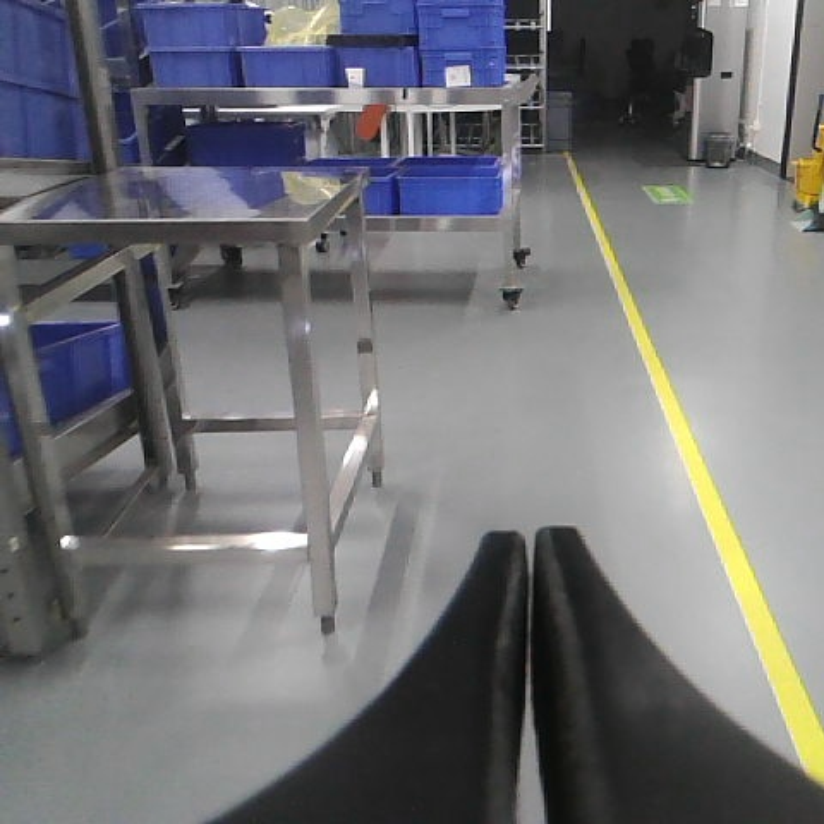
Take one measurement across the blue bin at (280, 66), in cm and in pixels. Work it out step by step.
Real size ≈ 35.3 cm
Edge pixels: (242, 66), (335, 66)
Size in the image = 335 − 242 = 93 px
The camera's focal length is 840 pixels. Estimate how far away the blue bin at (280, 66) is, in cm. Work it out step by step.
Depth = focal length × real size ÷ size in the image = 840 × 35.3 ÷ 93 = 318.8 cm
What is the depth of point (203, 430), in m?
2.053
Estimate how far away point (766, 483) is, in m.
2.118
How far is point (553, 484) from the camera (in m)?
2.108
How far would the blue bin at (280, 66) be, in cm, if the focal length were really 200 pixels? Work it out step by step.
Depth = focal length × real size ÷ size in the image = 200 × 35.3 ÷ 93 = 75.9 cm
